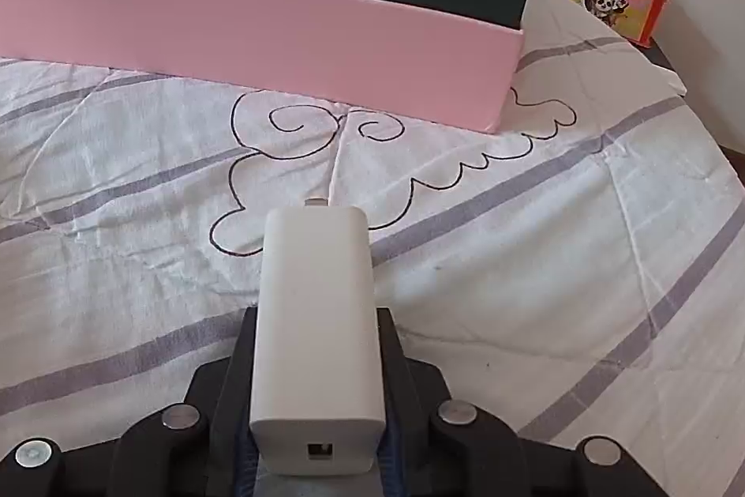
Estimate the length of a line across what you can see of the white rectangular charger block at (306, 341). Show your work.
Actual span ~ 2.2 cm
Endpoints: (256, 341), (378, 341)
Span in the image = 378 - 256 = 122 px
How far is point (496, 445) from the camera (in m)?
0.07
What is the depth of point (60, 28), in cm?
19.7
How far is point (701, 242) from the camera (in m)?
0.14
